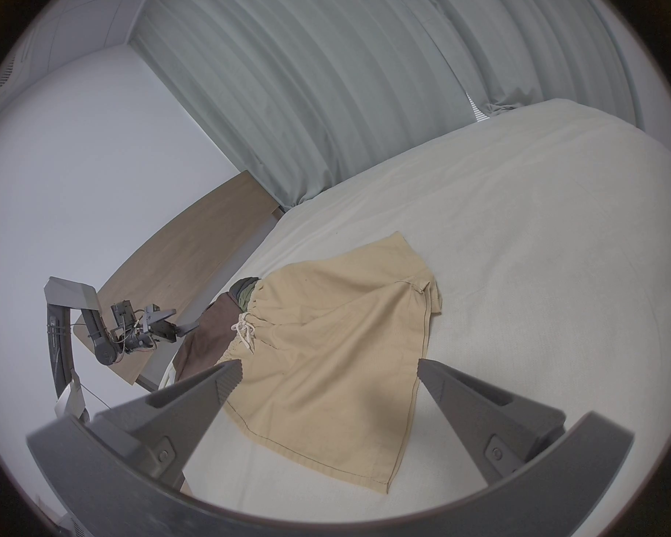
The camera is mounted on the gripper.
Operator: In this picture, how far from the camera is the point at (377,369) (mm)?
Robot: around 211 millimeters
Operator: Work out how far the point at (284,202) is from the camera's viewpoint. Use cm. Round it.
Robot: around 142 centimeters
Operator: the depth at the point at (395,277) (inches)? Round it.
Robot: around 11 inches
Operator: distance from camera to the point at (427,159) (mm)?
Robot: around 621 millimeters
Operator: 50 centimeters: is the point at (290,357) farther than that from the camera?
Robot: nope
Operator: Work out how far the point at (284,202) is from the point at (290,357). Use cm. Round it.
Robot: around 135 centimeters
